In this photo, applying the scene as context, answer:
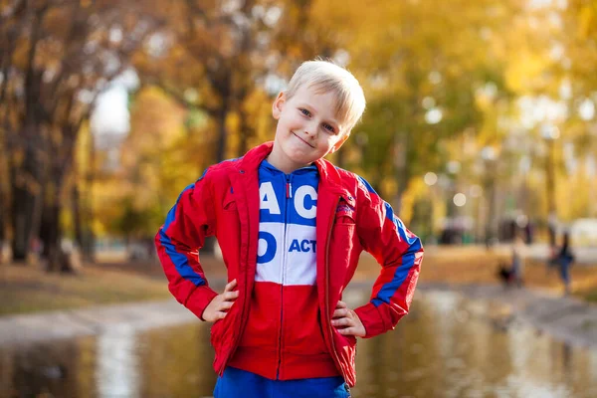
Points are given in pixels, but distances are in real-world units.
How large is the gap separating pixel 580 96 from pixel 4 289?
15641 mm

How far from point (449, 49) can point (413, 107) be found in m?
4.06

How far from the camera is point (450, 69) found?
45188mm

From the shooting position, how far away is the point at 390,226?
13.4ft

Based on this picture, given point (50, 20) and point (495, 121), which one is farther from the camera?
point (495, 121)

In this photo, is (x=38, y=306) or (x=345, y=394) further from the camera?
(x=38, y=306)

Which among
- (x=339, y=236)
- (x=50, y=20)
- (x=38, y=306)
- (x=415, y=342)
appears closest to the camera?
(x=339, y=236)

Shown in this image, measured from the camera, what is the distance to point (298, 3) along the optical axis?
139 feet

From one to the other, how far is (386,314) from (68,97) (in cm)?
3081

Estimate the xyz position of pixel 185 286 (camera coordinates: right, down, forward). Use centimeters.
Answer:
(-40, 31, 402)

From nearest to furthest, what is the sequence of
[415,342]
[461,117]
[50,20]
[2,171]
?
[415,342] → [50,20] → [2,171] → [461,117]

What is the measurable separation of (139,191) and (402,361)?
48.8 meters

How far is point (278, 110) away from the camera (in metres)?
4.05

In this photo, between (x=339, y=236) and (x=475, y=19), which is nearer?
(x=339, y=236)

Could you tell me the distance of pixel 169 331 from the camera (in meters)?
20.3

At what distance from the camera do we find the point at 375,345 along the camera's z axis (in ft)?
56.6

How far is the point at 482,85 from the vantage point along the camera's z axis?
47.2 m

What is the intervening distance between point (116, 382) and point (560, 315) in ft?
43.0

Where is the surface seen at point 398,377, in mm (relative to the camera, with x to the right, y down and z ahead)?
(1128, 2015, 12805)

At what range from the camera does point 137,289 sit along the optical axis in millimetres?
27281

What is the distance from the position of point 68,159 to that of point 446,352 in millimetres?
14760

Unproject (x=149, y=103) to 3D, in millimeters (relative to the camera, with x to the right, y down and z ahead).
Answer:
(-7331, -4683, 55938)

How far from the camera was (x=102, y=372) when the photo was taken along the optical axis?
523 inches
